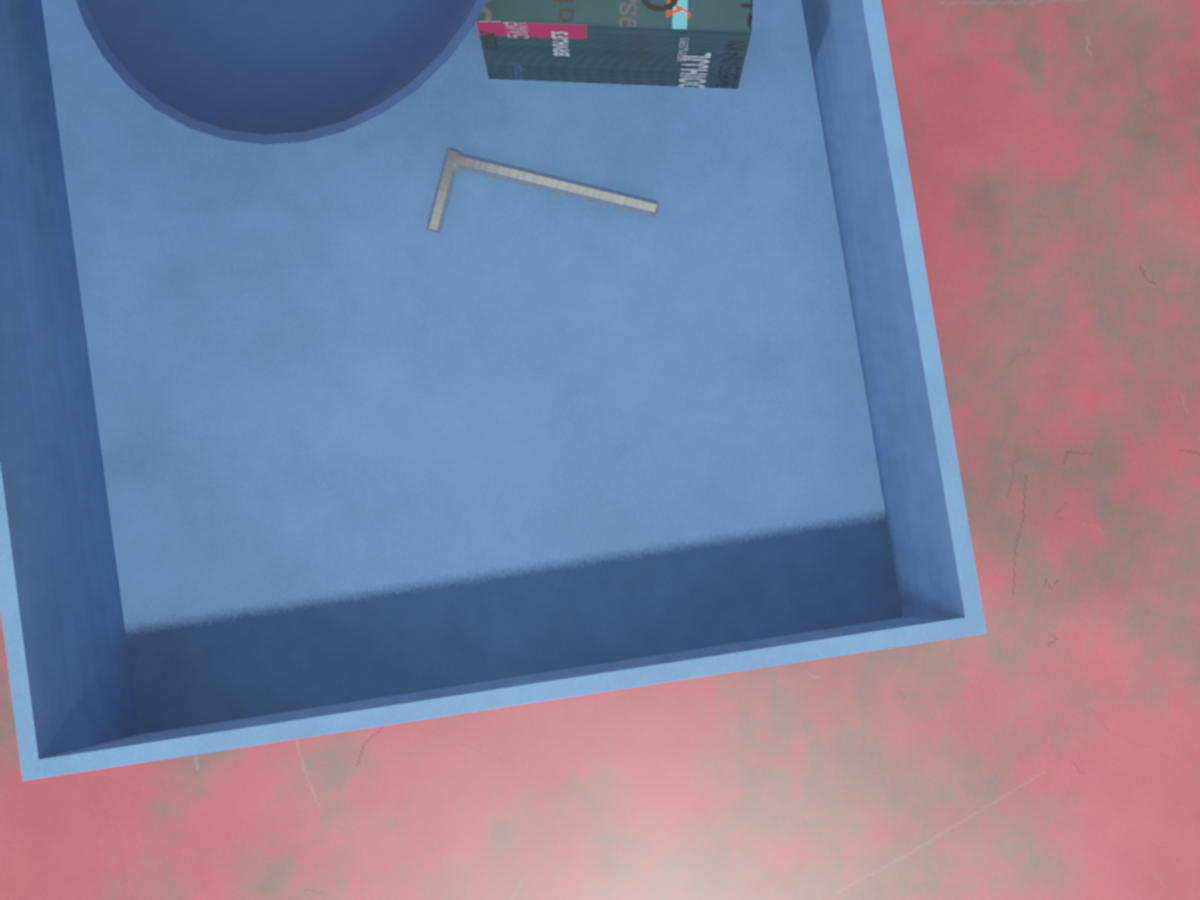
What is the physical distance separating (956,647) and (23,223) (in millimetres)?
322

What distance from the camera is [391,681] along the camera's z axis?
2.174 feet

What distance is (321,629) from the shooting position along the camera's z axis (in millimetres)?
664

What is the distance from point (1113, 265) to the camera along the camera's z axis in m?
0.676

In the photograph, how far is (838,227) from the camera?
674 mm

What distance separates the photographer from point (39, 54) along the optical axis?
0.667 metres

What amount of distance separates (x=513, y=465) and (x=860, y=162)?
0.498 ft

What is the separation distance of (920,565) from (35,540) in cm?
25.7

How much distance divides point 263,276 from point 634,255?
0.122m

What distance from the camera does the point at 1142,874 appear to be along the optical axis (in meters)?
0.659

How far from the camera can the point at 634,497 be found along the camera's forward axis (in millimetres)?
667

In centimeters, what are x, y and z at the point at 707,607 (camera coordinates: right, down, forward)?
(3.5, 5.1, 66.4)

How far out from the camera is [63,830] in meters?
0.662

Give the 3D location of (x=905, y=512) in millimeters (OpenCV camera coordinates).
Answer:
(93, 19, 623)

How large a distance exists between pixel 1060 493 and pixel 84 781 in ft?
1.087

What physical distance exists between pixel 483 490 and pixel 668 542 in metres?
0.063

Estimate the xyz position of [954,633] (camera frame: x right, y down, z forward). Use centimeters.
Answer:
(9.5, 4.9, 54.7)

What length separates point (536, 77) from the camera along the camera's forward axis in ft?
2.210
